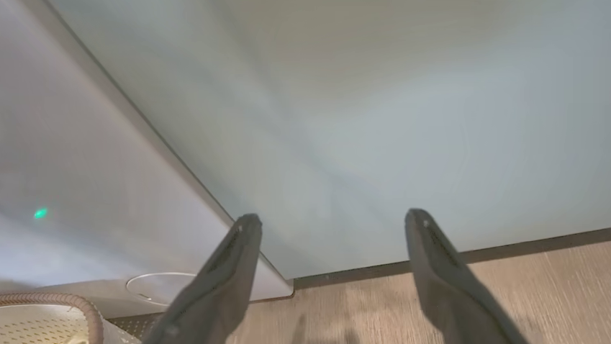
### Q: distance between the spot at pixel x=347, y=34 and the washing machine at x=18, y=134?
~19.4 centimetres

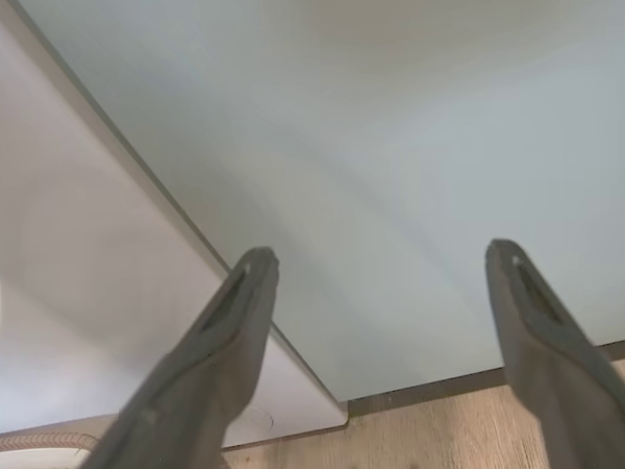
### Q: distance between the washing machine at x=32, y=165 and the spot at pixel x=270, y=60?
~13.0 centimetres

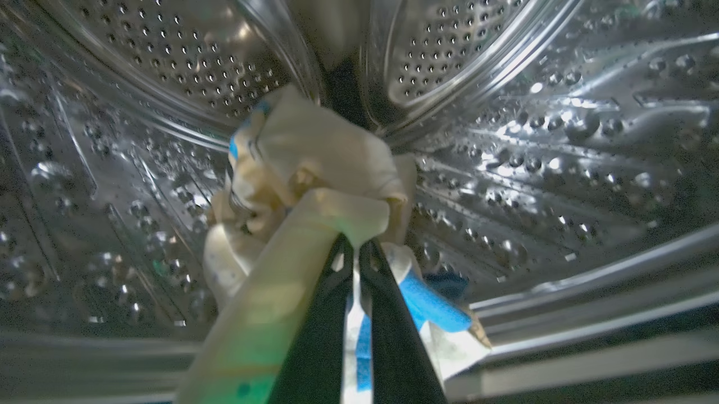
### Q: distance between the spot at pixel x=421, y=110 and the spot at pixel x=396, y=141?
~4.8 centimetres

